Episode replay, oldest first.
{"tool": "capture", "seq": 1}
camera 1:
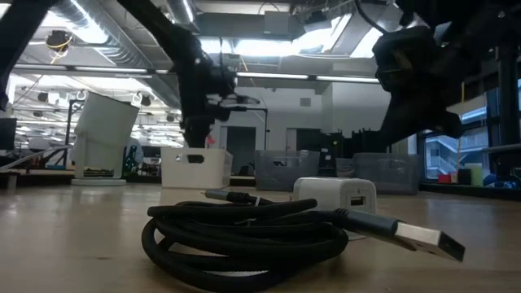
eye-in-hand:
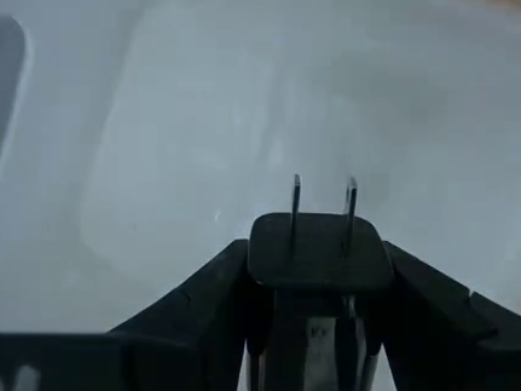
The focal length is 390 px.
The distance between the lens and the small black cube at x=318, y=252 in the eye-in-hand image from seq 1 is 8.3 centimeters.
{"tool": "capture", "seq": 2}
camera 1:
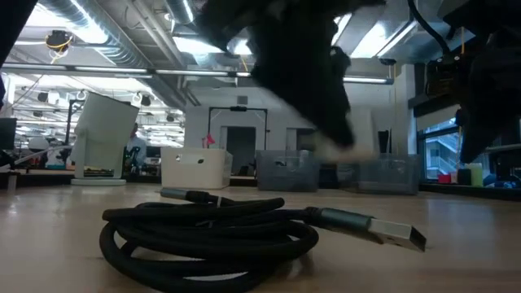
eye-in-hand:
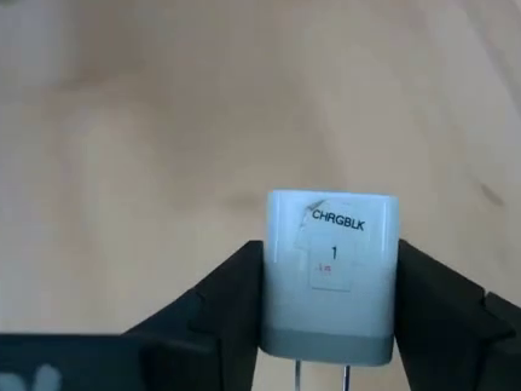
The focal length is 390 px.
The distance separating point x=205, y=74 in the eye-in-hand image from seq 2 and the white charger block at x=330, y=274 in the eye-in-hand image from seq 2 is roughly 17.5 centimeters.
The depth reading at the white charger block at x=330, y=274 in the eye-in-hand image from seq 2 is 8.5 centimeters.
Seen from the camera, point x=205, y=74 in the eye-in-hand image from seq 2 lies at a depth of 22.9 centimeters.
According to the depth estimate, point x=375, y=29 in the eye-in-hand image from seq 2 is 21.2 centimeters from the camera.
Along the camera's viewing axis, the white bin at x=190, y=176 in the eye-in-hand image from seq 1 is 17.7 centimeters out.
